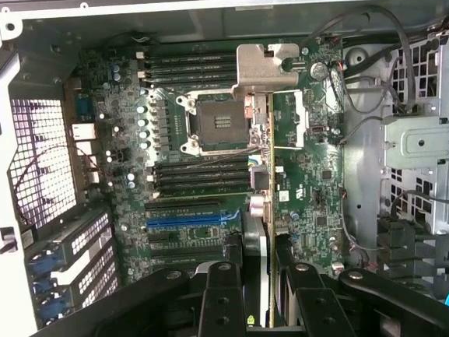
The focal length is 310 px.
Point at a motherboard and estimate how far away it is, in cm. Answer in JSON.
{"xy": [207, 142], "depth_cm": 35.9}
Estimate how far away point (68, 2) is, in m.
0.195
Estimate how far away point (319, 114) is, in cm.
36.0
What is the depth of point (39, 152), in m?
0.271
